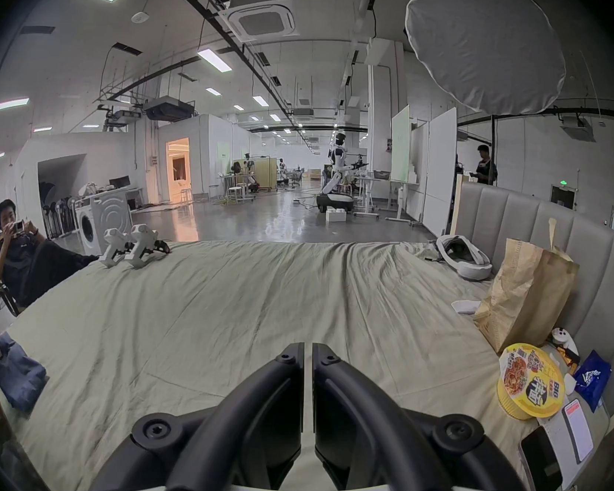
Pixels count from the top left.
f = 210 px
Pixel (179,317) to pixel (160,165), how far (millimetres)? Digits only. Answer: 8020
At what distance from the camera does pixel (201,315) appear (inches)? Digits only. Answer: 18.4
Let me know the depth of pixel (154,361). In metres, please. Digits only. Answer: 0.310
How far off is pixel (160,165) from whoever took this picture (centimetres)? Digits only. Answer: 601.5
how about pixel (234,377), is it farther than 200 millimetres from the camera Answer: yep
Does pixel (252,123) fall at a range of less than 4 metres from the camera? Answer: nope
